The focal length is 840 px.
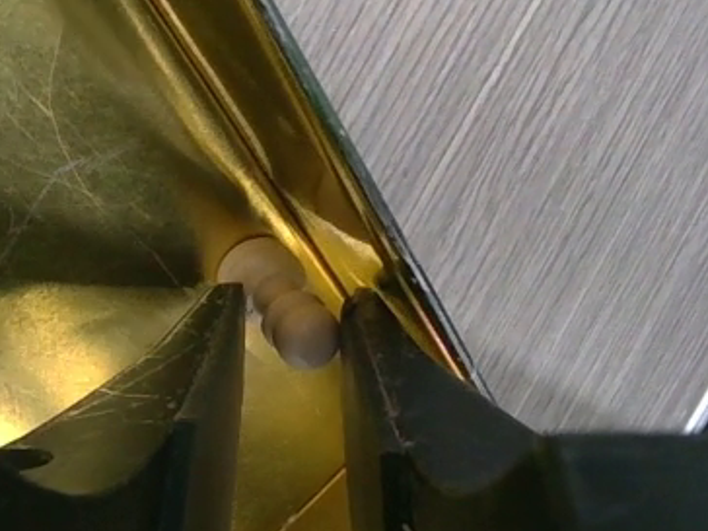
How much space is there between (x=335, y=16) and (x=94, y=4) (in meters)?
0.046

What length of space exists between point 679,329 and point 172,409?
0.212 metres

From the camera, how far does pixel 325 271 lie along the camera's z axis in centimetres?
16.1

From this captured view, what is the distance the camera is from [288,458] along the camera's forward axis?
18.2cm

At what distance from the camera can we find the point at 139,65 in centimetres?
13.1

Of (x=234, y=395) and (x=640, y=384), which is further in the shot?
(x=640, y=384)

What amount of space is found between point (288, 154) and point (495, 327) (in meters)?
0.086

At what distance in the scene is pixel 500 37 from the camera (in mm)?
177

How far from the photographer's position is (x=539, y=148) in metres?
0.197

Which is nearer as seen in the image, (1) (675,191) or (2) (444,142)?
(2) (444,142)

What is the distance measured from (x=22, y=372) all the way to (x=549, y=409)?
0.151 metres

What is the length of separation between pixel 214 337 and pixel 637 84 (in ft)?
0.459

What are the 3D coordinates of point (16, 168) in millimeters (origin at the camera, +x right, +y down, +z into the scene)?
(-52, -15, 126)

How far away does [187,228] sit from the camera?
0.486 feet

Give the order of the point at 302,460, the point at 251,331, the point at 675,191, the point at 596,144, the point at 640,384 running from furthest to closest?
the point at 640,384 > the point at 675,191 > the point at 596,144 > the point at 302,460 > the point at 251,331

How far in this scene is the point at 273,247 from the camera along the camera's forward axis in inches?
6.10

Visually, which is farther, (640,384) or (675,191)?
(640,384)

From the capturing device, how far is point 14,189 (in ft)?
0.418

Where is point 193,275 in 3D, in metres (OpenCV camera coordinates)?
(-0.029, 0.002, 0.153)

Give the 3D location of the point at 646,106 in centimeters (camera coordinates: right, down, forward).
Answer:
(7.3, -4.0, 21.3)

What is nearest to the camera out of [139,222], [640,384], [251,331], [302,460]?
[139,222]

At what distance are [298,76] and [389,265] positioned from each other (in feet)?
0.129

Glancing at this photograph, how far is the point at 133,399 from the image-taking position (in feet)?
0.300
